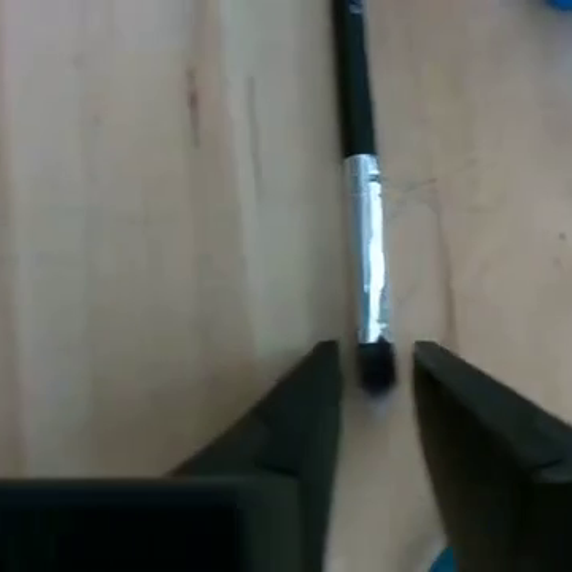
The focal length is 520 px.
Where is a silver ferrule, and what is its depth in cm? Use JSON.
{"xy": [361, 164], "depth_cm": 10.3}
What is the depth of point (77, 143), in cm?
9.2
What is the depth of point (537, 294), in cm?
11.2
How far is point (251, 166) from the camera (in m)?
0.100
